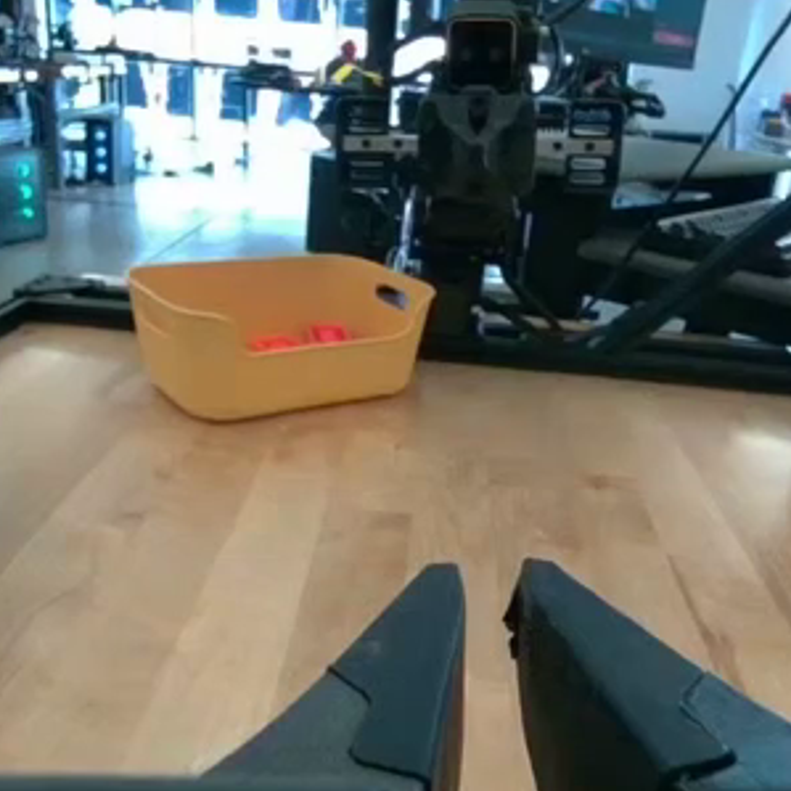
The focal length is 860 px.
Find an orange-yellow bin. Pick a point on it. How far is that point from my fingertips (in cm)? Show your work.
Where the fingertips would meet: pixel (491, 616), depth ≈ 11.0 cm
Orange-yellow bin: pixel (202, 339), depth ≈ 53.7 cm
Forward = object depth - fingertip depth = 53.7 - 11.0 = 42.7 cm
Right of the fingertips ≈ -14.2 cm
Down from the fingertips ≈ -9.8 cm
Total distance = √(forward² + right² + down²) = √(42.7² + (-14.2)² + (-9.8)²) = 46.1 cm
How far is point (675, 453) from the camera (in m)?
0.600
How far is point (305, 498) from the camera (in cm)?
49.0
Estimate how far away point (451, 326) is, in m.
0.737
